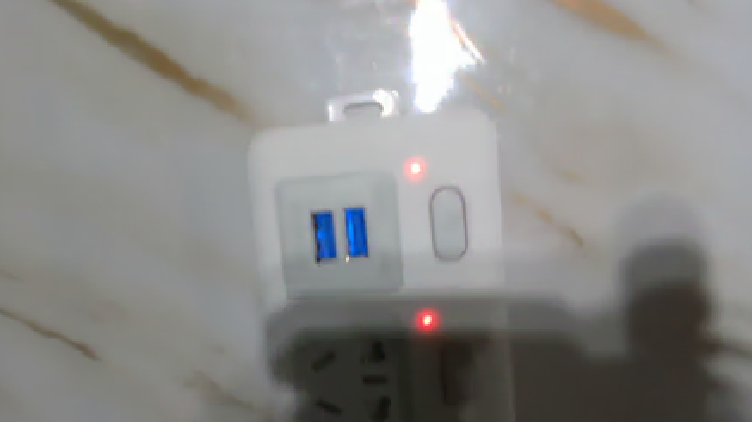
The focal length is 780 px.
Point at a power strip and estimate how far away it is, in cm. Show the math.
Location: (374, 188)
Opposite edges: (265, 311), (501, 287)
Size in pixels = √((501 - 265)² + (311 - 287)²) = 237 px
Physical size ≈ 6.8 cm
Depth = focal length × physical size / size in pixels = 780 × 6.8 / 237 = 22.4 cm
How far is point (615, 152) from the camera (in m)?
0.240
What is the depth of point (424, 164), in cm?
21.6
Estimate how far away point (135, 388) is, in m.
0.259
